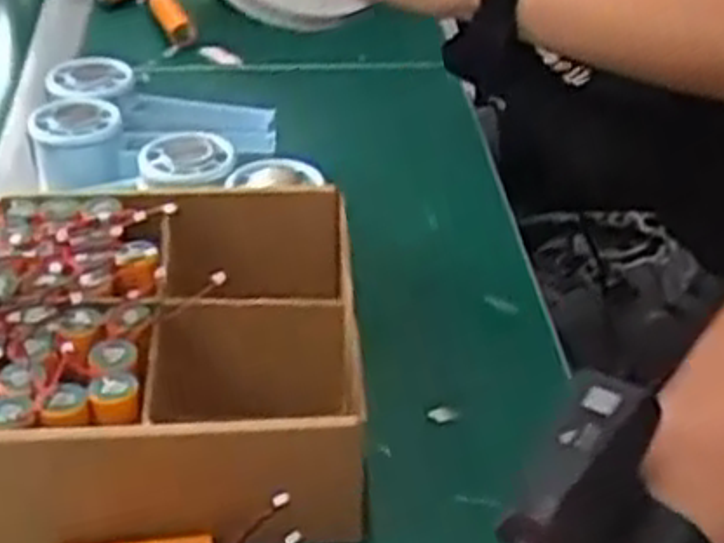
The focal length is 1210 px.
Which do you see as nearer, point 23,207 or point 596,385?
point 596,385

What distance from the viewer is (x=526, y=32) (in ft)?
2.309

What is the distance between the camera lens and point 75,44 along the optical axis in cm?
105.1

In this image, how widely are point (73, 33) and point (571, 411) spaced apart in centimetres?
75.4

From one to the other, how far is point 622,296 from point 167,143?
0.338 meters

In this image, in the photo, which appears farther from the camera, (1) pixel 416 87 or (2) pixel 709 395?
(1) pixel 416 87

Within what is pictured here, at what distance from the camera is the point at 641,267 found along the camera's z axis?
868 millimetres

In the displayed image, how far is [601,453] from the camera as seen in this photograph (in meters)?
0.398

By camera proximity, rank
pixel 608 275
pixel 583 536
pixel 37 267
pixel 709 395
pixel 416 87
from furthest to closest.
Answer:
pixel 416 87 > pixel 608 275 > pixel 37 267 > pixel 709 395 > pixel 583 536

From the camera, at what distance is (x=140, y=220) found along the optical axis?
60.3cm

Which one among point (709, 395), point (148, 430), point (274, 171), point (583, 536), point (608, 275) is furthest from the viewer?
point (608, 275)

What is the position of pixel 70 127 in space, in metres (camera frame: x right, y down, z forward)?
(-0.176, -0.087, 0.729)

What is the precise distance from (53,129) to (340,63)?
292 millimetres

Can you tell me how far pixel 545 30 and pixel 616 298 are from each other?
0.757 feet

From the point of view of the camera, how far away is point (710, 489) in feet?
1.416

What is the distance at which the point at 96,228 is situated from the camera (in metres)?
0.608

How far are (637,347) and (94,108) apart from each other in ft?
1.308

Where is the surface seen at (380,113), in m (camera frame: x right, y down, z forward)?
(0.014, -0.125, 0.961)

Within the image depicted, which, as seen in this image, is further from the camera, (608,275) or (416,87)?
(416,87)

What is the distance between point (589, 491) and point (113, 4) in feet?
2.536

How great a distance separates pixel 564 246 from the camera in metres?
0.893

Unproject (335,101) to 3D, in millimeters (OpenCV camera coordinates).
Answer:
(-22, -136, 969)

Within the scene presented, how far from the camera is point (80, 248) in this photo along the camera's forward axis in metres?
0.594
